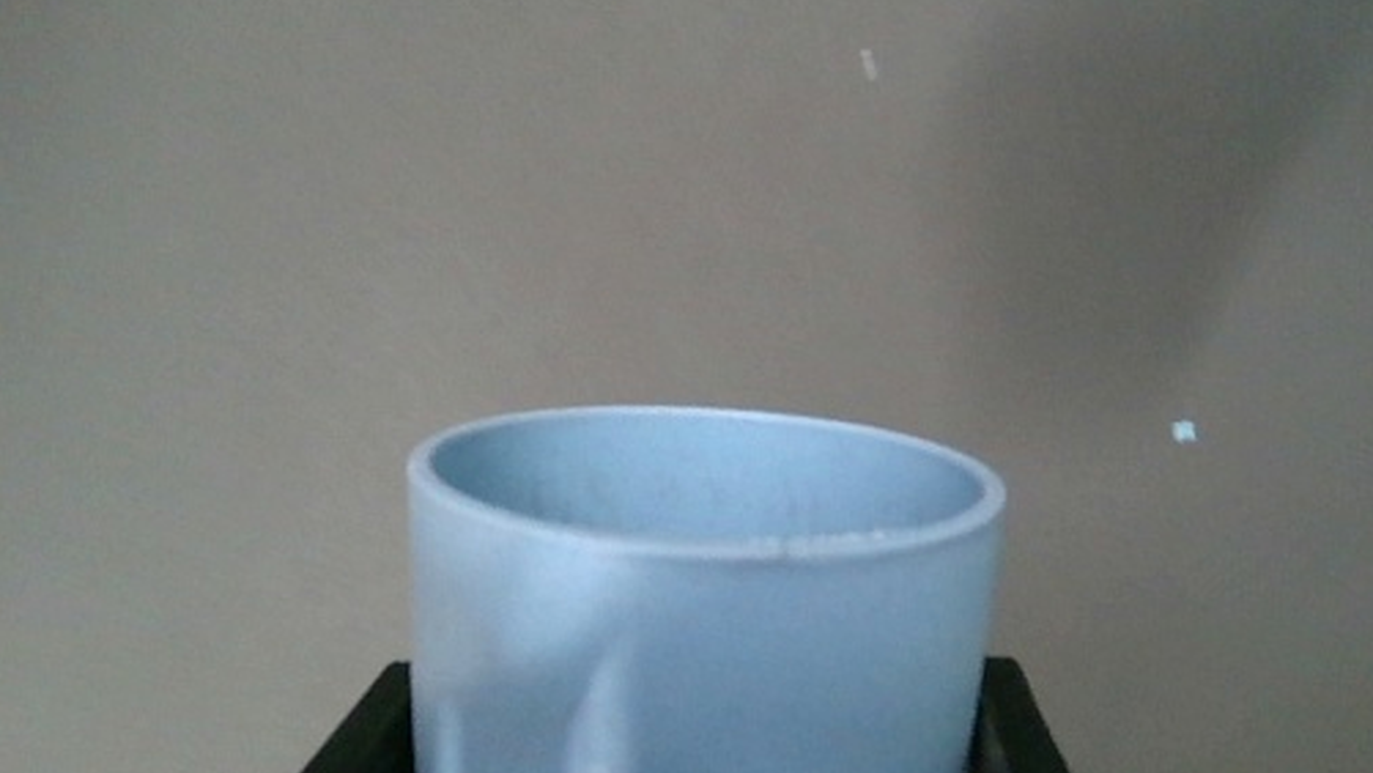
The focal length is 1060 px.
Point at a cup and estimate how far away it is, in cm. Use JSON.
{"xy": [702, 620], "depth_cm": 10.5}
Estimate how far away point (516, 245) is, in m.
0.34
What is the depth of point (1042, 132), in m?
0.32
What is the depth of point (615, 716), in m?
0.11
